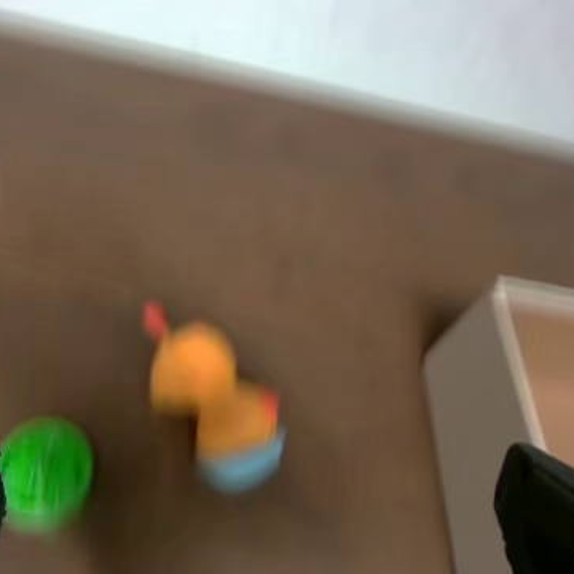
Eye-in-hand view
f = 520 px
Prompt: Would the orange duck toy @ (198,388) be close enough for the gripper fingertips to reach if they can move at most 10 centimetres in a straight line?
Options: Yes | No
Response: No

Prompt: Consider the green round toy @ (45,459). Is the orange duck toy @ (198,388) to its right or its left in the image?
Options: right | left
Response: right

